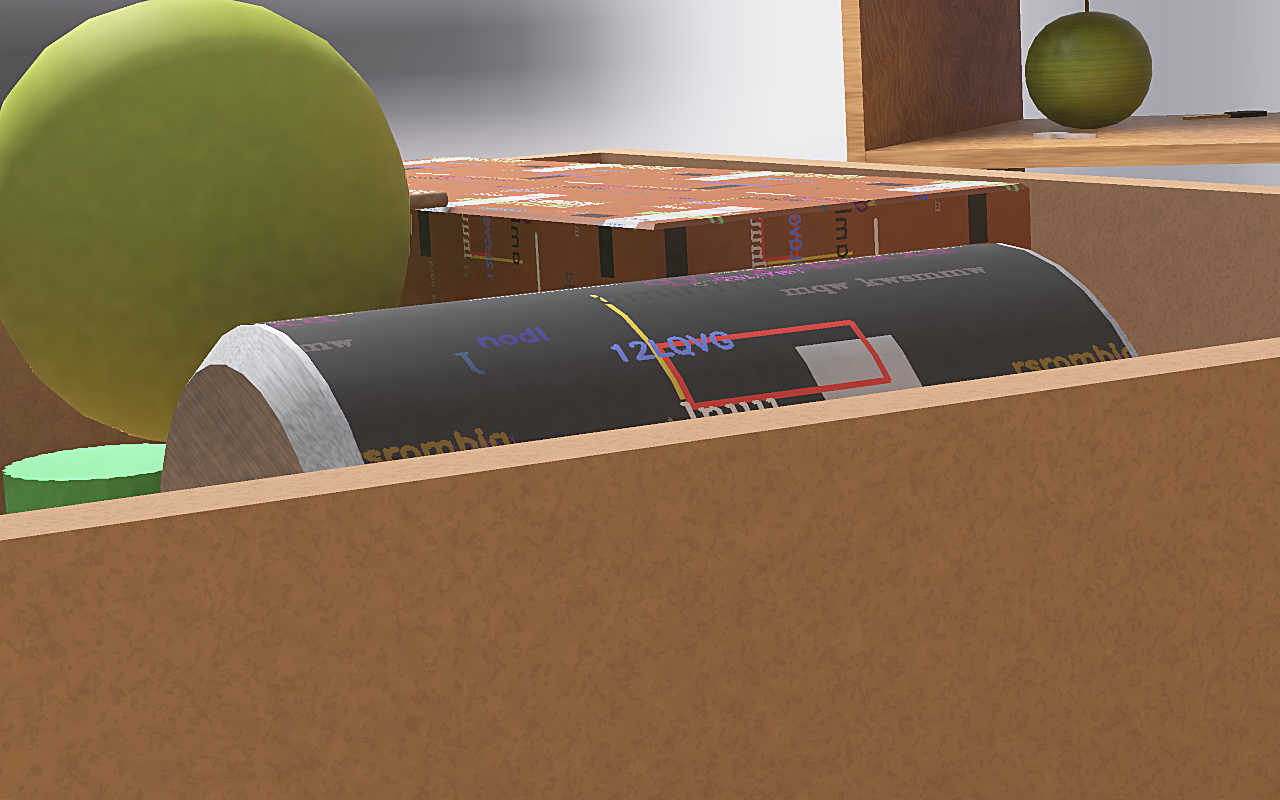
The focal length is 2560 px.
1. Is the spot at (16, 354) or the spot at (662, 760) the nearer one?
spot at (662, 760)
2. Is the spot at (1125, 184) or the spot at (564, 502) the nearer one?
spot at (564, 502)
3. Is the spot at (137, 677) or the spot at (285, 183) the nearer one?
spot at (137, 677)
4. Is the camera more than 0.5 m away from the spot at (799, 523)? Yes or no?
No.
